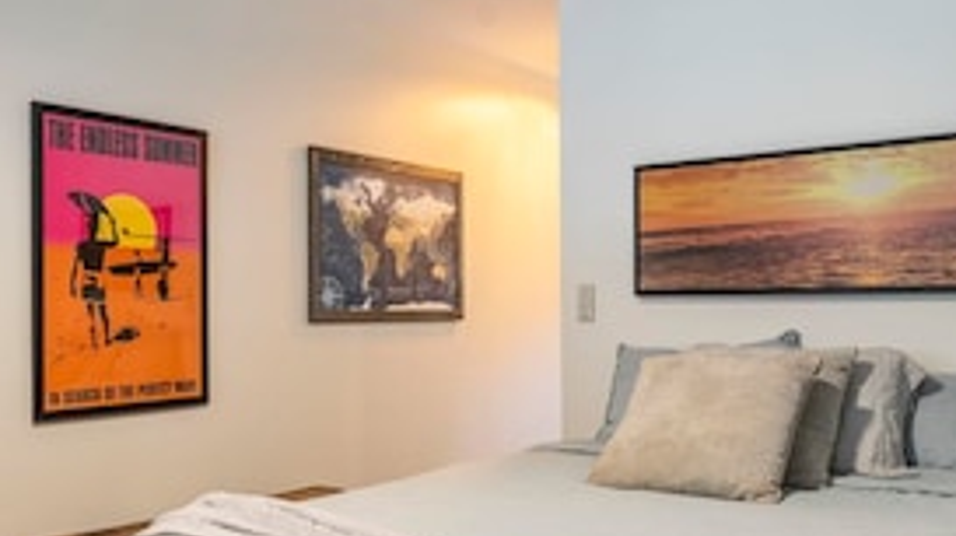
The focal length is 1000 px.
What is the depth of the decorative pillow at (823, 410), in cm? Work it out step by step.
Endpoints: (832, 349), (808, 490)
Physical size ≈ 36.4 cm
Size in pixels = √((832 − 808)² + (490 − 349)²) = 143 px
Depth = focal length × physical size / size in pixels = 1000 × 36.4 / 143 = 254.5 cm
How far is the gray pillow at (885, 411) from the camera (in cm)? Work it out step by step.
Endpoints: (893, 348), (867, 475)
Physical size ≈ 34.1 cm
Size in pixels = √((893 − 867)² + (475 − 348)²) = 130 px
Depth = focal length × physical size / size in pixels = 1000 × 34.1 / 130 = 262.3 cm
